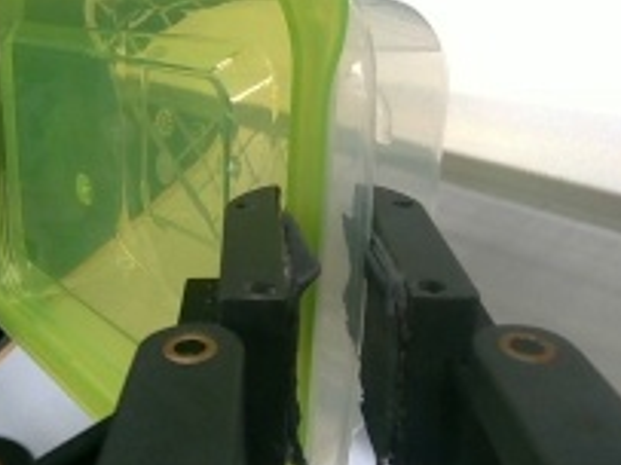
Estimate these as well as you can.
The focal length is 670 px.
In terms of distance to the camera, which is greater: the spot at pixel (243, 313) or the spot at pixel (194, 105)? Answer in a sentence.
I'd go with the spot at pixel (194, 105).
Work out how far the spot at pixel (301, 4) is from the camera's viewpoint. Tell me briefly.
92 mm from the camera.
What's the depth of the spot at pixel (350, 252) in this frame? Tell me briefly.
Estimated at 96 mm.
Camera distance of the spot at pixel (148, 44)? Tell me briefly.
Estimated at 168 mm.
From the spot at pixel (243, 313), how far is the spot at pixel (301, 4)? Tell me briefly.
Around 45 mm.
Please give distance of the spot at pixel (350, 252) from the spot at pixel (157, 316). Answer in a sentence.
They're about 122 mm apart.
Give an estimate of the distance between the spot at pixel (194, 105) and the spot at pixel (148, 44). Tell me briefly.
Estimated: 21 mm.
